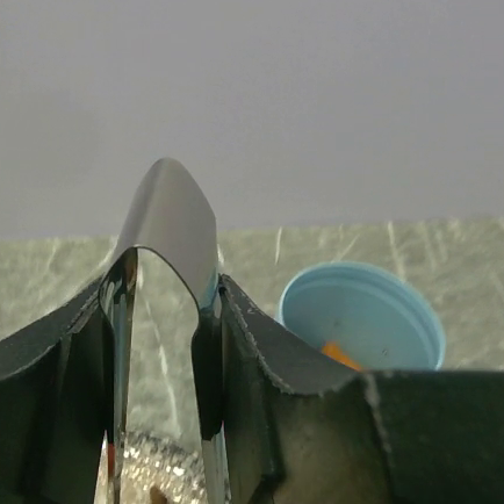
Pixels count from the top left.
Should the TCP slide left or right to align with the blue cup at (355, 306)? Right for the blue cup at (355, 306).
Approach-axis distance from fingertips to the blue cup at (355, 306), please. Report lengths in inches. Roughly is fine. 4 inches or so.
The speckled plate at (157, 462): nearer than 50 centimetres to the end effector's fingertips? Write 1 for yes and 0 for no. 1
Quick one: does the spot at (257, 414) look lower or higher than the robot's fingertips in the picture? The spot at (257, 414) is lower in the picture.
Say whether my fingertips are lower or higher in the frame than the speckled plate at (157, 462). The fingertips are higher in the frame.
